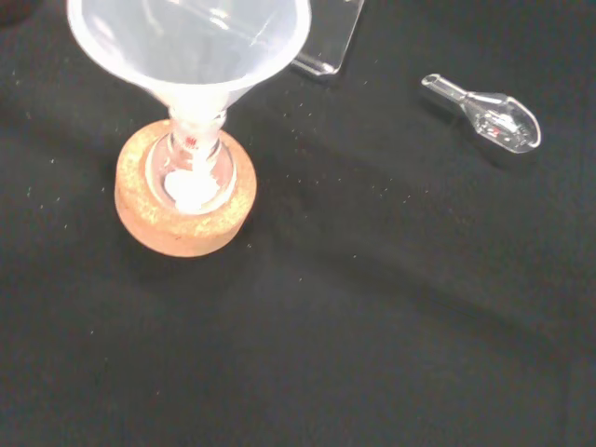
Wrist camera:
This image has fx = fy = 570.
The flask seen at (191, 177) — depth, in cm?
31.3 centimeters
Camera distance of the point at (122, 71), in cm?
20.3 centimeters
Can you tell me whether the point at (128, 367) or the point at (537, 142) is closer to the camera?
the point at (128, 367)
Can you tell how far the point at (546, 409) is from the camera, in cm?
38.1 centimeters
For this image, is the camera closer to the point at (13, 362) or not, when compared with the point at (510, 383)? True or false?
true
